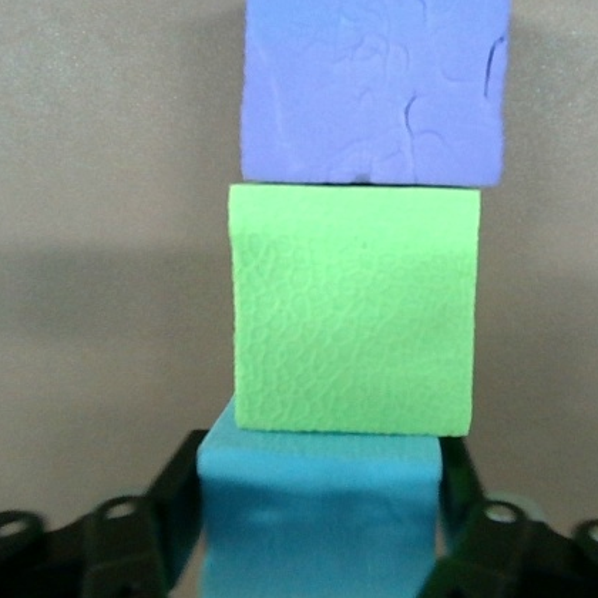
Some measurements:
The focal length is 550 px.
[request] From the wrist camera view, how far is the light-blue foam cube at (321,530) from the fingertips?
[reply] About 0.034 m
